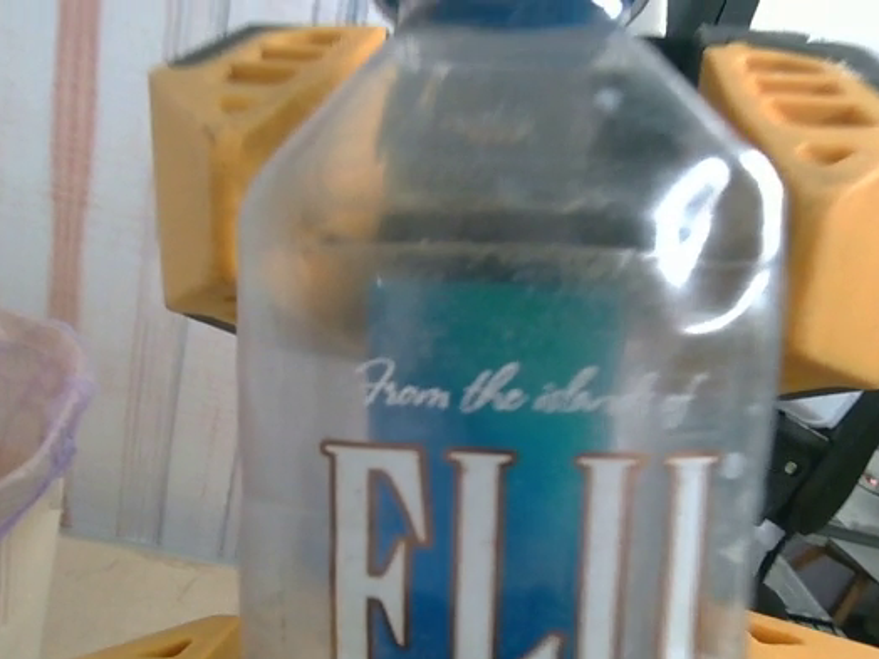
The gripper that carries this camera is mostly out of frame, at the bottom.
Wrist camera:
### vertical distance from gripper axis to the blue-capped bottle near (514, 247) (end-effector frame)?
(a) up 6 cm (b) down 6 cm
a

